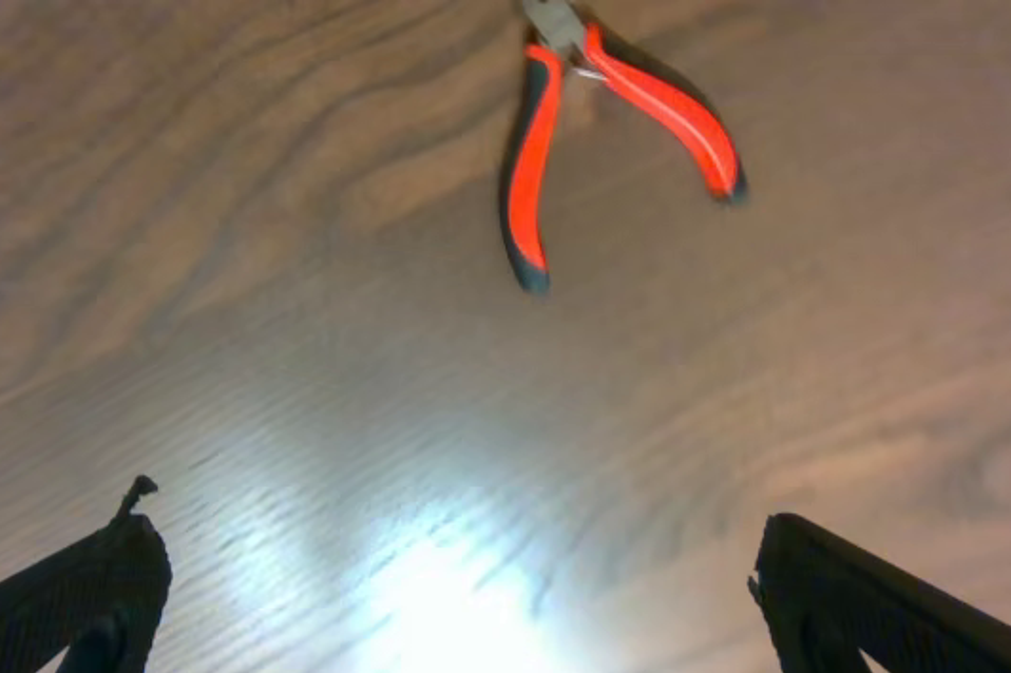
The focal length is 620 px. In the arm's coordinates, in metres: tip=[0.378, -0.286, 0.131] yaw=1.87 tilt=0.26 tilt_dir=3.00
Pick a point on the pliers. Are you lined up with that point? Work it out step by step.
Pliers: pixel (572, 44)
Going straight down, the gripper lands at: (415, 360)
Gap right in the image ~ 0.053 m
Gap up in the image ~ 0.109 m
Image right, in the arm's axes = (cos(yaw), sin(yaw)) = (cos(1.87), sin(1.87)) = (-0.295, 0.956)
Image up, in the arm's axes = (-sin(yaw), cos(yaw)) = (-0.956, -0.295)
Move = gap right * image right + gap up * image up = 0.053 * (-0.295, 0.956) + 0.109 * (-0.956, -0.295) = (-0.120, 0.019) m
Target = tip + move = (0.378, -0.286) + (-0.120, 0.019) = (0.258, -0.267) m
Length of the move = sqrt((-0.120)**2 + 0.019**2) = 0.121 m
Lined up (within 0.02 m)? 0.121 >= 0.02, so no
